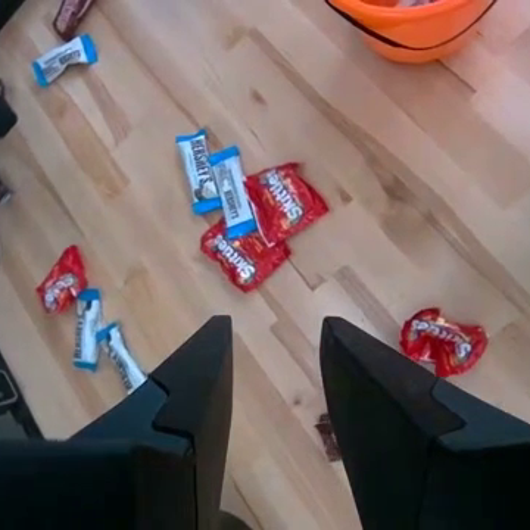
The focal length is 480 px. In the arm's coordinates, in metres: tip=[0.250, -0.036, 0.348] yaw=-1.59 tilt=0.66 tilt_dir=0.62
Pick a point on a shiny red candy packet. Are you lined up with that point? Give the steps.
Shiny red candy packet: at (446, 343)
Spot straight below the gripper: (418, 337)
Offset right in the picture ≈ 0.022 m
Offset up in the picture ≈ -0.006 m
Picture right, in the arm's axes = (cos(yaw), sin(yaw)) = (cos(-1.59), sin(-1.59)) = (-0.019, -1.000)
Picture up, in the arm's axes = (-sin(yaw), cos(yaw)) = (1.000, -0.019)
Move = offset right · picture right + offset up · picture up = 0.022 · (-0.019, -1.000) + (-0.006) · (1.000, -0.019) = (-0.006, -0.022) m
Target = tip + move = (0.250, -0.036) + (-0.006, -0.022) = (0.244, -0.058) m
Length of the move = √((-0.006)² + (-0.022)²) = 0.023 m
Lined up (within 0.02 m)? 0.023 ≥ 0.02, so no
